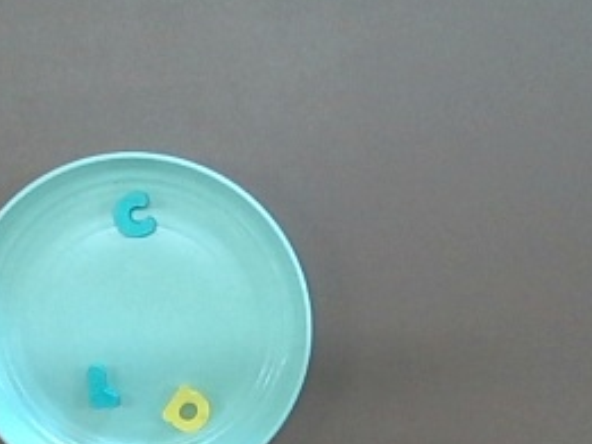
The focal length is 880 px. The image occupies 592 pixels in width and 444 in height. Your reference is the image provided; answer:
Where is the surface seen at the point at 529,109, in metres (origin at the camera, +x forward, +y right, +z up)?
(0.529, 0.131, 0.061)

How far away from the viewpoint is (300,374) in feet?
1.619

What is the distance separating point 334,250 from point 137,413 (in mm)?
150

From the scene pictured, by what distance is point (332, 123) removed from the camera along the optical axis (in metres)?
0.516

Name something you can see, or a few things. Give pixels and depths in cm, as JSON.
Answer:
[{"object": "green plate", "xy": [17, 313], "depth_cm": 48.9}]

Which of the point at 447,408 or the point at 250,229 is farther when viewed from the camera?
the point at 447,408

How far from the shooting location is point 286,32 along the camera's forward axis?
51.1 centimetres

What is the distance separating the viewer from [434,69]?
0.522m

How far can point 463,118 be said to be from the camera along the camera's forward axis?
52.5 centimetres

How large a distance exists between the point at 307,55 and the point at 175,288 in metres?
0.150

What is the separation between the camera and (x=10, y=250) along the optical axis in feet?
1.582

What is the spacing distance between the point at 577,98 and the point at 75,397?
1.099 feet

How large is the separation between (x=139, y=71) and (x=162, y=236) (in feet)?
0.304

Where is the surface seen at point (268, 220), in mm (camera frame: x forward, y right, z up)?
(486, -16, 0)

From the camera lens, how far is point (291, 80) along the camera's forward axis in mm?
512

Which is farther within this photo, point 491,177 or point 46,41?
point 491,177

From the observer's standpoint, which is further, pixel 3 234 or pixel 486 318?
pixel 486 318

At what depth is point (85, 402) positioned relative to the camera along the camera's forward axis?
49.9 centimetres
